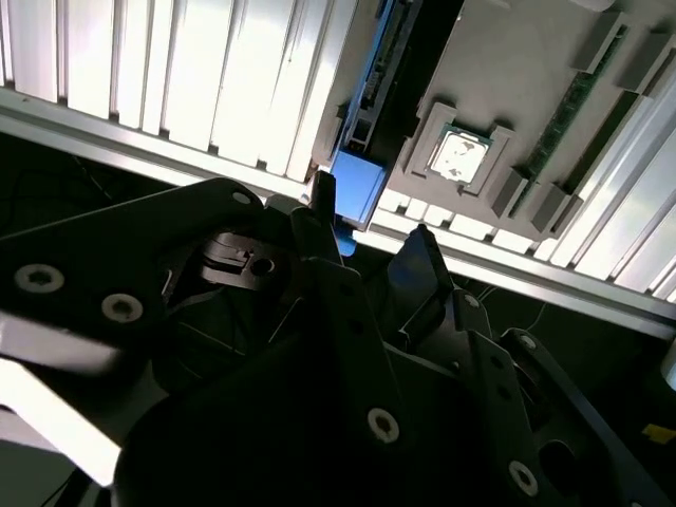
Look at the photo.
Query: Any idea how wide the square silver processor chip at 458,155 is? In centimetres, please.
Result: about 3.4 centimetres
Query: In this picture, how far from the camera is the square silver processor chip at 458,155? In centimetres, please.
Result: about 30.4 centimetres
